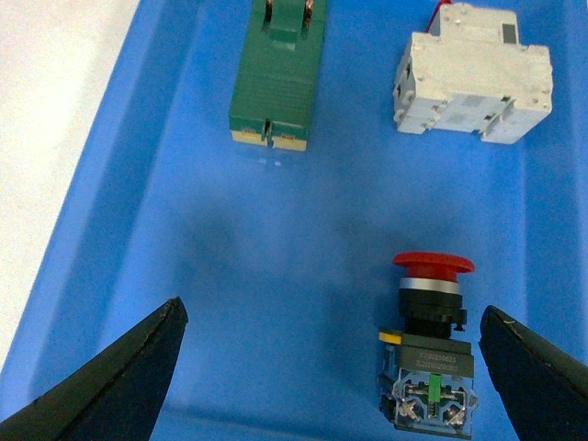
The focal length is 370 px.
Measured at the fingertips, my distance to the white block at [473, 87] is 6.0 inches.
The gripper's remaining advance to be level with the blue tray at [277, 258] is 3.4 inches.
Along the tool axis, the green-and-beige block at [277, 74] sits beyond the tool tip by 5.4 inches.
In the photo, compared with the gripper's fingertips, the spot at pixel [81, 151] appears higher.
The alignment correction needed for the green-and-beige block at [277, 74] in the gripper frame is 0.7 inches left and 1.6 inches up.
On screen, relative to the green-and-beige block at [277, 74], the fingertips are lower.
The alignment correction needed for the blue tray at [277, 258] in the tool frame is 0.7 inches left and 1.8 inches down.
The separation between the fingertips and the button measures 3.1 inches.
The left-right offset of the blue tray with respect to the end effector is 0.7 inches left.
